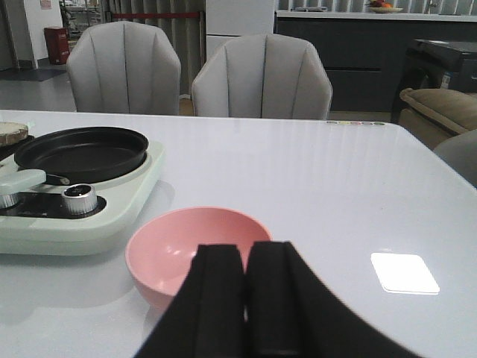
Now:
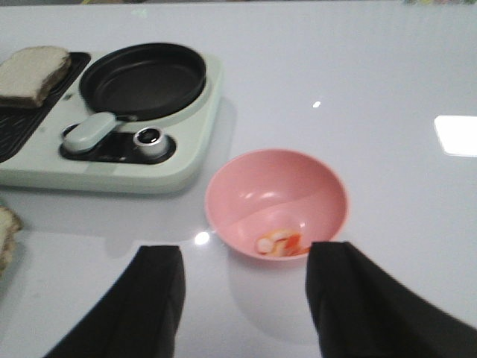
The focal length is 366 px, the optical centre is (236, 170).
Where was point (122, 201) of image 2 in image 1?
[35, 267]
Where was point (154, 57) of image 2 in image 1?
[99, 141]
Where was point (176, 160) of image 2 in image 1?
[101, 216]
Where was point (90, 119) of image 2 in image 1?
[18, 172]
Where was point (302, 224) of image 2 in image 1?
hidden
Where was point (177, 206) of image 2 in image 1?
[97, 273]
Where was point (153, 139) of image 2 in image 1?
[81, 194]
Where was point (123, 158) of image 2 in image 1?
[45, 214]
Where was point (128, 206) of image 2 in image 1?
[40, 273]
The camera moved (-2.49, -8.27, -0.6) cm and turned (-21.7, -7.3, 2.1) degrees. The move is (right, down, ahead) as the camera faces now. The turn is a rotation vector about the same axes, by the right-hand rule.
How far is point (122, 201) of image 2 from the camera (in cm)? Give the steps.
Same point in image 1: (35, 267)
Lens distortion: small
Corrected for the turn = (35, 267) rotated by (21.7, 7.3, -2.1) degrees = (98, 130)
Parallax in y = 130 − 201 = -71 px
Pixels from centre = 130 − 170 = -40 px
Depth = (focal length × move down − pixels from centre × move ahead) / parallax = (366 × (-8.27) − (-40) × (-0.6)) / (-71) = (-3026.82 − 24) / (-71) = -3050.82 / (-71) = 43.0 cm
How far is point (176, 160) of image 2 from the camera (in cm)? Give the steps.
Same point in image 1: (101, 216)
Lens distortion: small
Corrected for the turn = (101, 216) rotated by (21.7, 7.3, -2.1) degrees = (149, 80)
Parallax in y = 80 − 160 = -80 px
Pixels from centre = 80 − 170 = -90 px
Depth = (focal length × move down − pixels from centre × move ahead) / parallax = (366 × (-8.27) − (-90) × (-0.6)) / (-80) = (-3026.82 − 54) / (-80) = -3080.82 / (-80) = 38.5 cm
